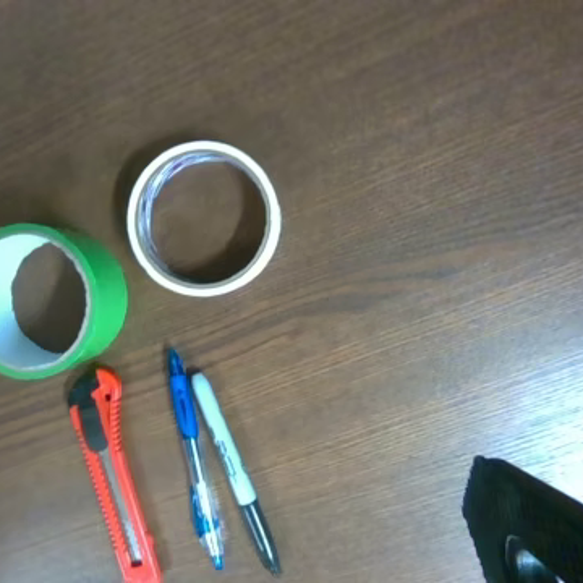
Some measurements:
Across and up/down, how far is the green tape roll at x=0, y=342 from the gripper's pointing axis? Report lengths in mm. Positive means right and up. [-137, -93]
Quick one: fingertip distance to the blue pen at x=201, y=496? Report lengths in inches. 10.2
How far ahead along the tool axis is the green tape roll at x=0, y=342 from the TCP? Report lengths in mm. 208
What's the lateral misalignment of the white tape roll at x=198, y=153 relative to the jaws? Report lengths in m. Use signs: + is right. -0.015
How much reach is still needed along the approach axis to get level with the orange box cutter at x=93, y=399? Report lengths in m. 0.207
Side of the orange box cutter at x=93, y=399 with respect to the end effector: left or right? left
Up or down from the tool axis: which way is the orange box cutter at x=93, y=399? down
